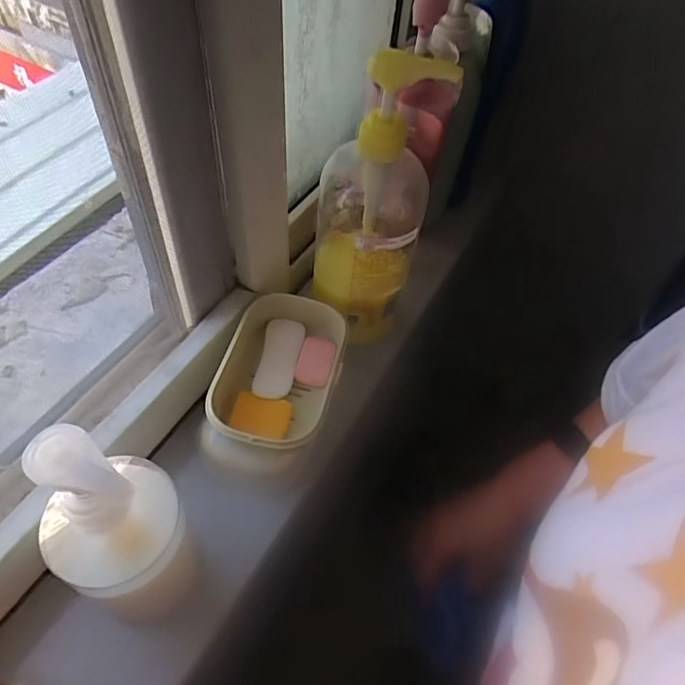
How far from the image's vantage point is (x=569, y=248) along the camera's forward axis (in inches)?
28.06

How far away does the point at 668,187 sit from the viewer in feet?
2.167

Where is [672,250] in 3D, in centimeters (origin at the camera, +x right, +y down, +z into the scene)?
(42.5, -11.9, 67.6)

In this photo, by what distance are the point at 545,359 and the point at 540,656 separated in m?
0.697

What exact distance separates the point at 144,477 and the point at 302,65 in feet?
1.085

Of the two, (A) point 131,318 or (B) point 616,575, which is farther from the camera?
(A) point 131,318

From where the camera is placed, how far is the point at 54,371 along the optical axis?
1.628ft

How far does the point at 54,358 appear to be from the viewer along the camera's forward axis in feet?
1.657

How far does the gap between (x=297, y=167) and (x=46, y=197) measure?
0.400 meters

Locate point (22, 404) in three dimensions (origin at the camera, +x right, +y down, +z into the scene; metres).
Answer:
(-0.288, 0.056, 0.472)

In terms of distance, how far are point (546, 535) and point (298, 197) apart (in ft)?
1.234

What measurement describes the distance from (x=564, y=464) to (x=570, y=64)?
0.422m

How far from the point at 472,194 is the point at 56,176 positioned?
21.57 inches

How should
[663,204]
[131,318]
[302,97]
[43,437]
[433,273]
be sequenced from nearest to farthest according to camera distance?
1. [43,437]
2. [302,97]
3. [131,318]
4. [433,273]
5. [663,204]

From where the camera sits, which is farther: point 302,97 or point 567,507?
point 302,97

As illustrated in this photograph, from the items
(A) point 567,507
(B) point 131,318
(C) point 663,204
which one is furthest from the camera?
(C) point 663,204

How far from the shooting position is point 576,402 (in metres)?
0.937

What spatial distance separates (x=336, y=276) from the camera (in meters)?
0.483

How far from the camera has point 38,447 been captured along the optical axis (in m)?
0.230

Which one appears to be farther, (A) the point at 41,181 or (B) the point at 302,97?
(A) the point at 41,181

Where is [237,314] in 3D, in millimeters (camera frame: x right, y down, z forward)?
(-87, -23, 437)

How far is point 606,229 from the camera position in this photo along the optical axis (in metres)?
0.696

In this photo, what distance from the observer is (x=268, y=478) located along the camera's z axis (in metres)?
0.401
